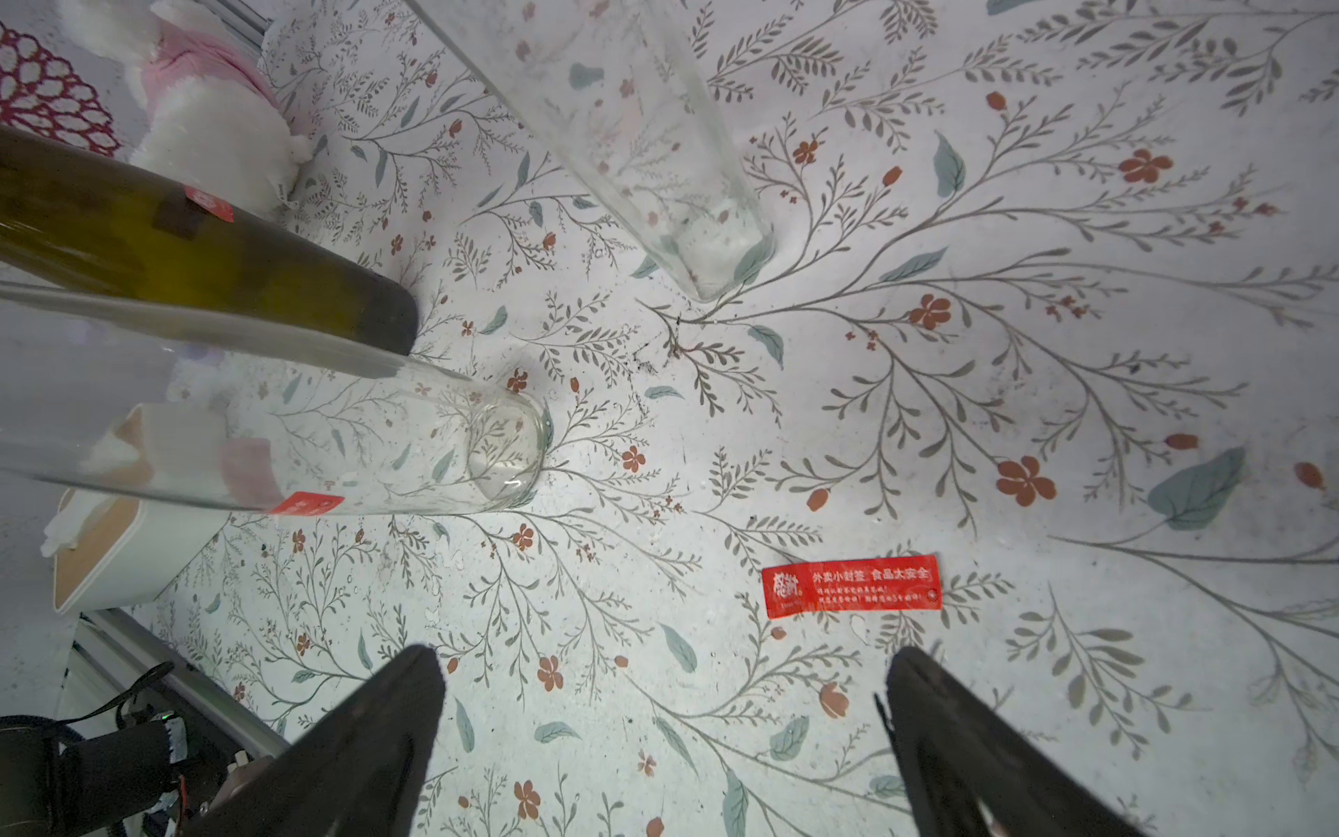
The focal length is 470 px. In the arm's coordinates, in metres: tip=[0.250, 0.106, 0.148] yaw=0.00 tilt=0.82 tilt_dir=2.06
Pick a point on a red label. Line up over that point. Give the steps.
Red label: pixel (852, 587)
Where the gripper would land: (799, 597)
Offset right in the image ≈ 0.022 m
Offset up in the image ≈ 0.004 m
Image right, in the arm's axes = (cos(yaw), sin(yaw)) = (cos(0.00), sin(0.00)) = (1.000, 0.000)
Image up, in the arm's axes = (-sin(yaw), cos(yaw)) = (0.000, 1.000)
Move = offset right × image right + offset up × image up = 0.022 × (1.000, 0.000) + 0.004 × (0.000, 1.000) = (0.022, 0.004) m
Goal = tip + move = (0.250, 0.106) + (0.022, 0.004) = (0.272, 0.110) m
Length of the move = √(0.022² + 0.004²) = 0.022 m
Lined up before moving (within 0.02 m)? 0.022 ≥ 0.02, so no
